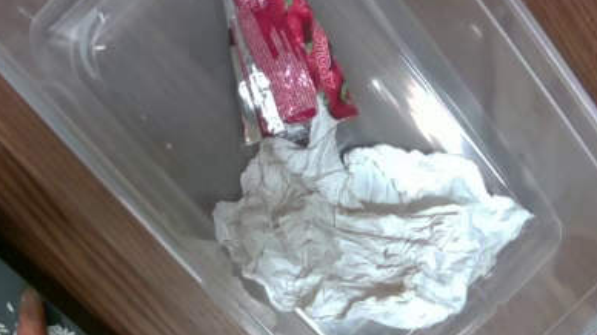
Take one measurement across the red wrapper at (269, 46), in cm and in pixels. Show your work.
Physical size ≈ 5.3 cm
Edges: (233, 53), (325, 36)
Size in the image = √((325 − 233)² + (53 − 36)²) = 94 px
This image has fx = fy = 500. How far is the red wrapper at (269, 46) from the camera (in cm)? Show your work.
Distance from the camera = focal length × physical size / size in the image = 500 × 5.3 / 94 = 28.2 cm
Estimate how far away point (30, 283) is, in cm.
29.6
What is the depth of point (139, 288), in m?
0.32
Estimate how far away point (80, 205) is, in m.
0.30
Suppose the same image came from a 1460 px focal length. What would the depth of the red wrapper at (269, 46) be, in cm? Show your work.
Distance from the camera = focal length × physical size / size in the image = 1460 × 5.3 / 94 = 82.3 cm
